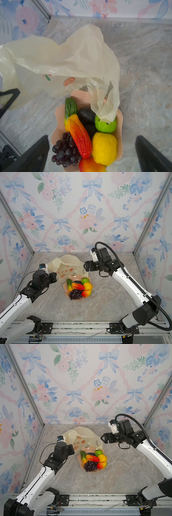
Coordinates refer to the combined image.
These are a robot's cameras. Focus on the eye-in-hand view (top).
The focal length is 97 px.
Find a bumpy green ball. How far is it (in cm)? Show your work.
Pixel: (105, 126)
Edges: (95, 123), (116, 126)
Apparent size = √((116 - 95)² + (126 - 123)²) = 21 px
Physical size ≈ 6.1 cm
Depth = focal length × physical size / apparent size = 97 × 6.1 / 21 = 28.2 cm
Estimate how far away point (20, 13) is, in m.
0.556
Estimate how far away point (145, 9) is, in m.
0.399
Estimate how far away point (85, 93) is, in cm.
36.3
